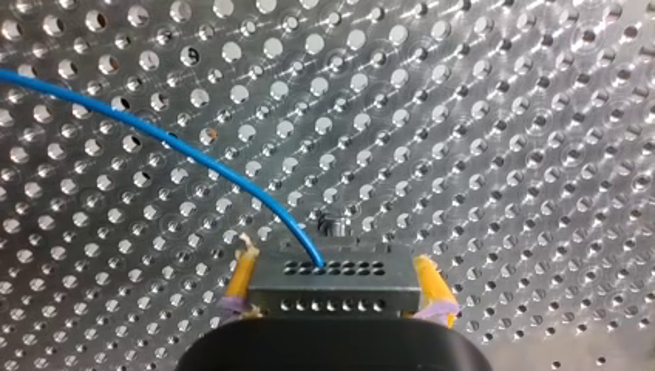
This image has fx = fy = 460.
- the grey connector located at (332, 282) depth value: 11 cm.
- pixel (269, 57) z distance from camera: 22 cm.
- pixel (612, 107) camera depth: 24 cm.
